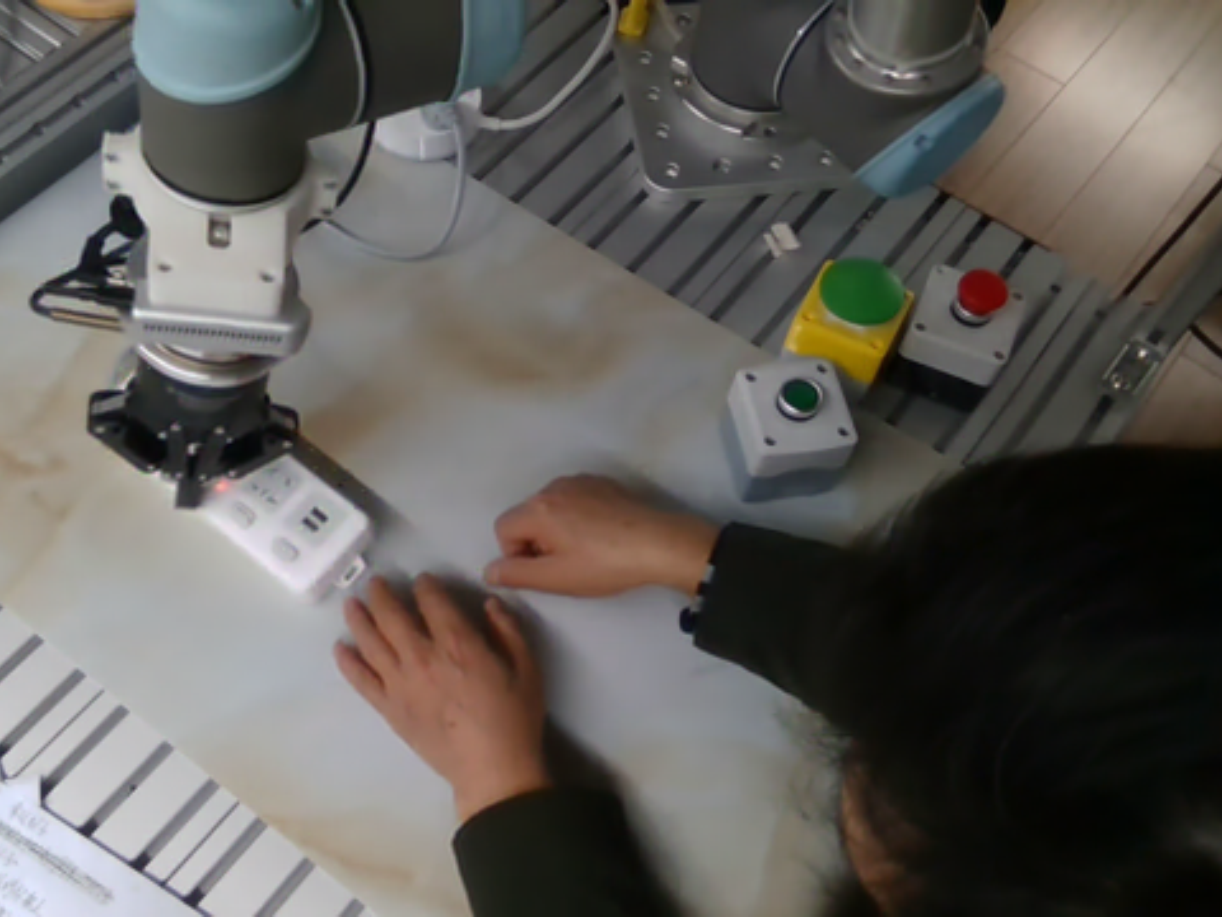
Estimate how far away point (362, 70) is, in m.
0.526
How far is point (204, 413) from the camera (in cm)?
66.4
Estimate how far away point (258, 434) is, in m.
0.758
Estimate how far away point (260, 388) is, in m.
0.672
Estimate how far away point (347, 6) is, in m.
0.516
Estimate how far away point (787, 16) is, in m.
0.896
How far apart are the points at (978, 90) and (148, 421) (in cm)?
61.4
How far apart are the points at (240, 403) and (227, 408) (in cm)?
0.8
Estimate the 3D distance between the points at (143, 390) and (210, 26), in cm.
27.6
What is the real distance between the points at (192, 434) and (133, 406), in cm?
3.8
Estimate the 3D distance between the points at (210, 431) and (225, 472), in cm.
4.3
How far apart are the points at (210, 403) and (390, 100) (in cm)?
20.7
